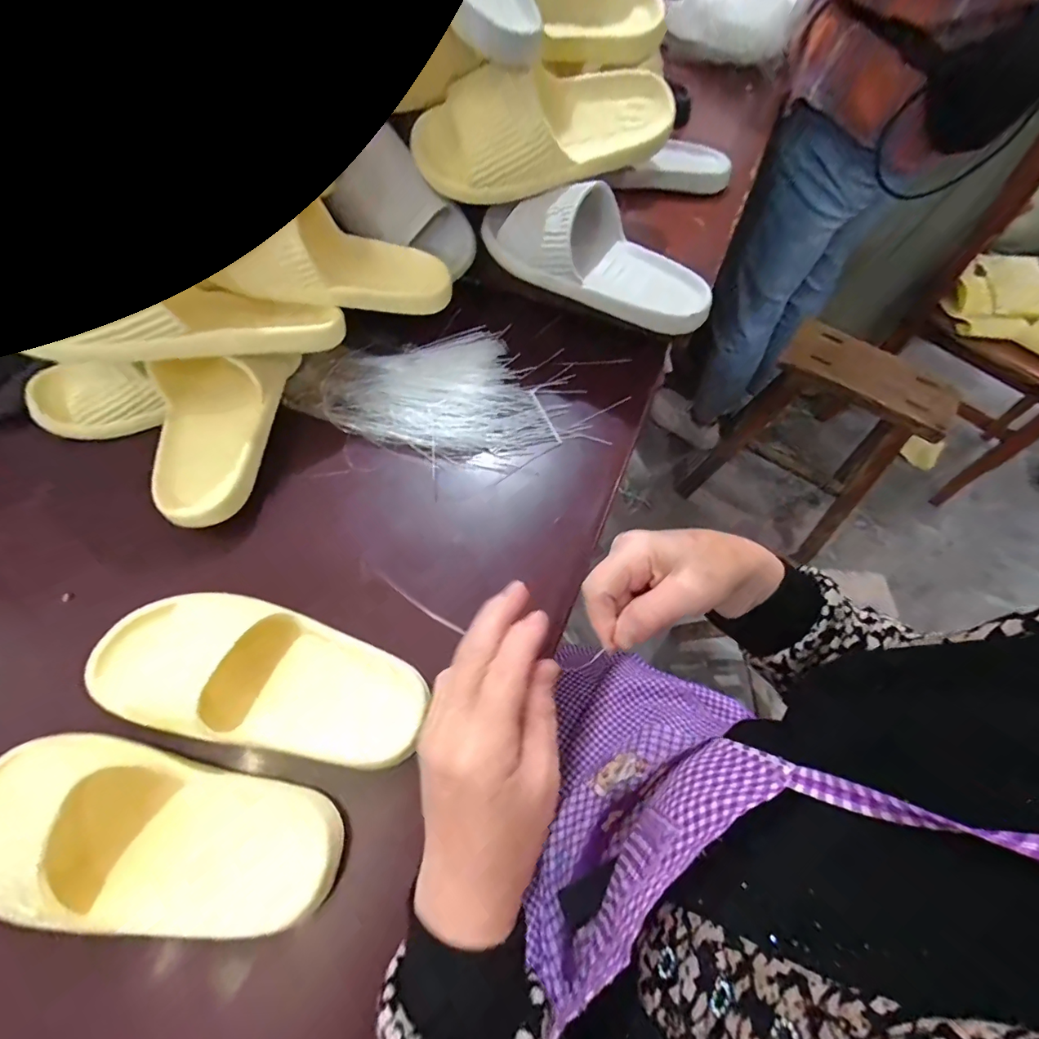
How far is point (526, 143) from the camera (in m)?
0.425
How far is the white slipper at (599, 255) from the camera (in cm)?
48.0
